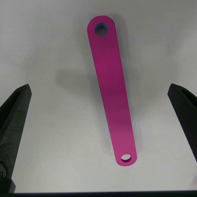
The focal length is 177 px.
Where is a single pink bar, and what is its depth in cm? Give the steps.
Pixel: (112, 92)
Opposite edges: (100, 93), (126, 88)
Span in pixels = sqrt((126 - 100)^2 + (93 - 88)^2) = 26 px
Physical span ≈ 2.0 cm
Depth = focal length * physical span / span in pixels = 177 * 2.0 / 26 = 13.6 cm
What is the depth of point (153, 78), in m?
0.147
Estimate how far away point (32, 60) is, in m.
0.141
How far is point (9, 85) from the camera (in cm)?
14.7
